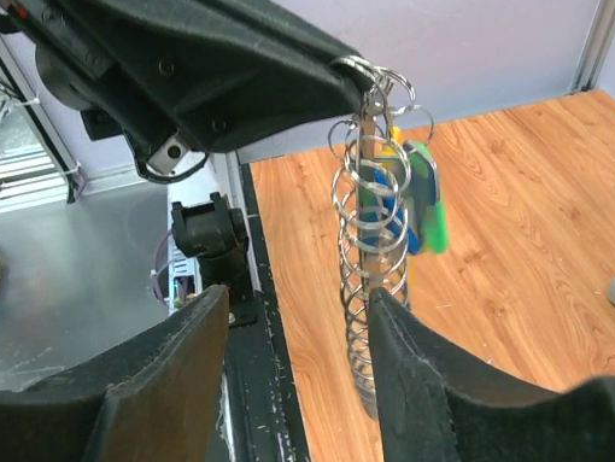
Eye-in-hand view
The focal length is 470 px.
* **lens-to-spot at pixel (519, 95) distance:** 94.7 centimetres
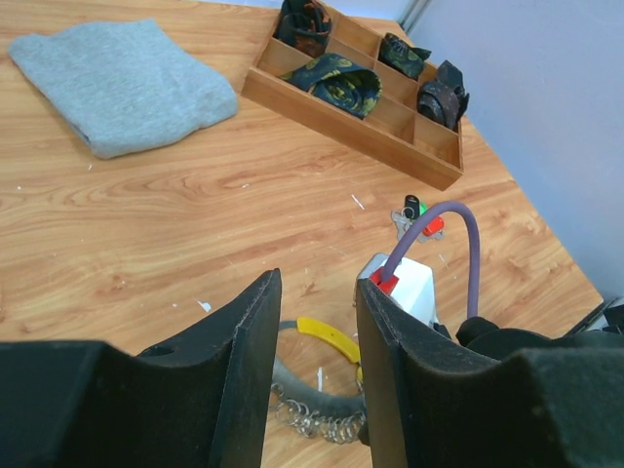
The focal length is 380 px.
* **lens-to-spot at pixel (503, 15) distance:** 72.0 centimetres
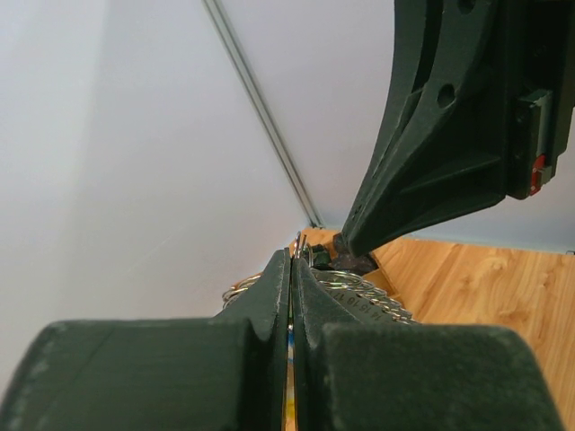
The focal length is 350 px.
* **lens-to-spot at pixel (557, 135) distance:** 14.8 centimetres
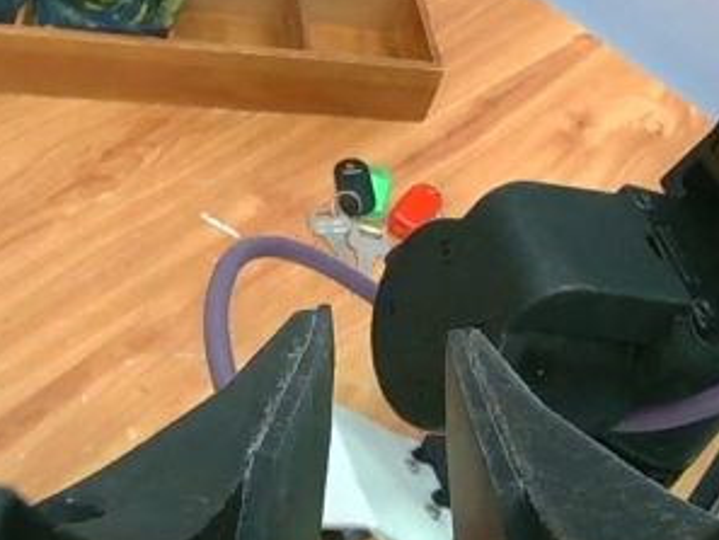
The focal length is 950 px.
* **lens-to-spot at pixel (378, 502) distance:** 29.4 centimetres
